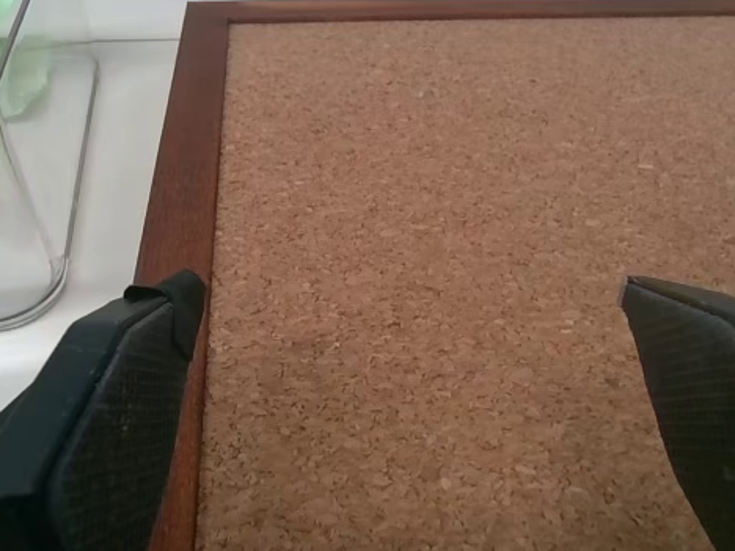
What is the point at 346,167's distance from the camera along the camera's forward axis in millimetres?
177

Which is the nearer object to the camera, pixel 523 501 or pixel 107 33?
pixel 523 501

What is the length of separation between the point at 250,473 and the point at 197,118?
11.9cm

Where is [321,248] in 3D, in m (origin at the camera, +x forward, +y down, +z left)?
(0.154, -0.007, 0.011)

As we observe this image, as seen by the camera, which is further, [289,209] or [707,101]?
[707,101]

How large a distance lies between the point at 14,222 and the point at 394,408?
0.119 metres

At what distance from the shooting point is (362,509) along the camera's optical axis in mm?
109

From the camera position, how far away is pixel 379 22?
0.248m

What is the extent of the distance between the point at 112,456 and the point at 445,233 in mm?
106

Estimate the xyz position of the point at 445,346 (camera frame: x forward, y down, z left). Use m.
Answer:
(0.134, 0.015, -0.017)

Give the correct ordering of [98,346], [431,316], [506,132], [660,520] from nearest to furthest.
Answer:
[98,346], [660,520], [431,316], [506,132]

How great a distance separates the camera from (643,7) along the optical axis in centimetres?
26.4

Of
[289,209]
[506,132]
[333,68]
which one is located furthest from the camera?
[333,68]

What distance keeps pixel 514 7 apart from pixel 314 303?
0.185 meters

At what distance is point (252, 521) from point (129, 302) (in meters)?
0.044

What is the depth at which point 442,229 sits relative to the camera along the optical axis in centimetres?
16.0

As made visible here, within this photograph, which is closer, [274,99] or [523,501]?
[523,501]

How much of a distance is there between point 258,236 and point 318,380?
4.6 centimetres

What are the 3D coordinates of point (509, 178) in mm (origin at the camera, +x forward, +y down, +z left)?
(177, -28, -41)

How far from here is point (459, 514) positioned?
4.29 inches

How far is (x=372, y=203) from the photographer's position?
16.7 centimetres

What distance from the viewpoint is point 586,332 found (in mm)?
138

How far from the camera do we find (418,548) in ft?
0.344
